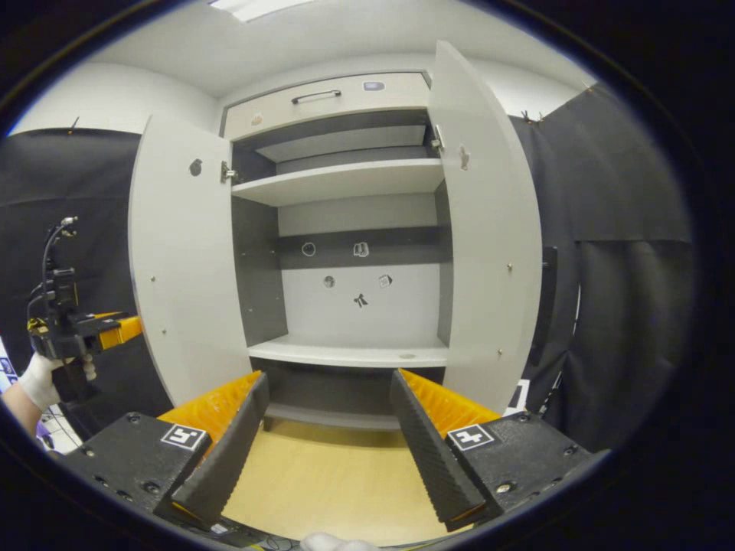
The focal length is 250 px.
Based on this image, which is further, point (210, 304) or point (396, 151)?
point (396, 151)

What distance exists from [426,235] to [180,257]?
37.1 cm

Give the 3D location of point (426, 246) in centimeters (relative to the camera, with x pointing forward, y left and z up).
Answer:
(41.1, -10.3, 5.7)

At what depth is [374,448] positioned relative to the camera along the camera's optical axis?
353 mm

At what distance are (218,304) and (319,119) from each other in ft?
1.09

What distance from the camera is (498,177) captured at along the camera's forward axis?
0.14 metres

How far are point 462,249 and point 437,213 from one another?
0.17 m

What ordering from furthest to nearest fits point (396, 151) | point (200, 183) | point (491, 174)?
point (396, 151) → point (200, 183) → point (491, 174)

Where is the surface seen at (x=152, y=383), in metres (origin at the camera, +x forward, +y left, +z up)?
(0.283, 0.393, -0.236)

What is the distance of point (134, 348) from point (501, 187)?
22.42 inches

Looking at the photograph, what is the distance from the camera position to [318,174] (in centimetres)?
28.6

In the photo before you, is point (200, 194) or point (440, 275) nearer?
point (200, 194)

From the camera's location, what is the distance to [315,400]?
15.33 inches

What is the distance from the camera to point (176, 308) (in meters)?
0.22

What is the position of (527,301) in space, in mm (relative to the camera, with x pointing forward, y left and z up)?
(120, -94, -16)

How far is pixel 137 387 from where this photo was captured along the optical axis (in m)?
0.27

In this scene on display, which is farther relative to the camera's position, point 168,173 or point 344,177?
point 344,177

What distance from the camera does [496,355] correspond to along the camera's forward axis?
0.15m

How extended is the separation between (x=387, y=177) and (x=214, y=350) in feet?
1.17

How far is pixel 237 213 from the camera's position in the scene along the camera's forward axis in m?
0.33

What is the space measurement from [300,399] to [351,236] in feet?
1.16

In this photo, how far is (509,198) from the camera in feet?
0.42

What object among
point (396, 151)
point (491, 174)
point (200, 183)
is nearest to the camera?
point (491, 174)
